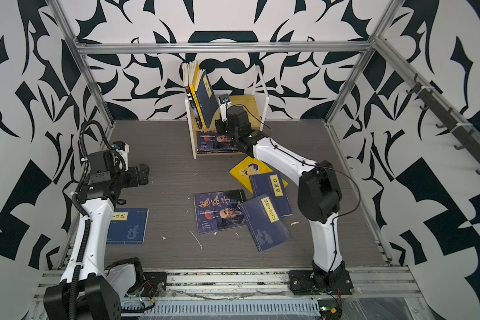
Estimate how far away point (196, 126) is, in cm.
91.5
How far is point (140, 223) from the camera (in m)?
0.88
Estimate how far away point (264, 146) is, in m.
0.67
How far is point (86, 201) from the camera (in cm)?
52.8
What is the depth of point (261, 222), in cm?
87.1
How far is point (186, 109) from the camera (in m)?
0.83
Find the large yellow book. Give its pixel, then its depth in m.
(195, 73), 0.817 m
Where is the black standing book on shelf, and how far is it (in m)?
(186, 77), 0.799 m
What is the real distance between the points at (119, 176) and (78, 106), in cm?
51.6
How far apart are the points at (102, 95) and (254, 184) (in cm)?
85.7
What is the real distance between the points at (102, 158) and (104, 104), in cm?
67.8
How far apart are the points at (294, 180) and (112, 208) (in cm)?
45.5
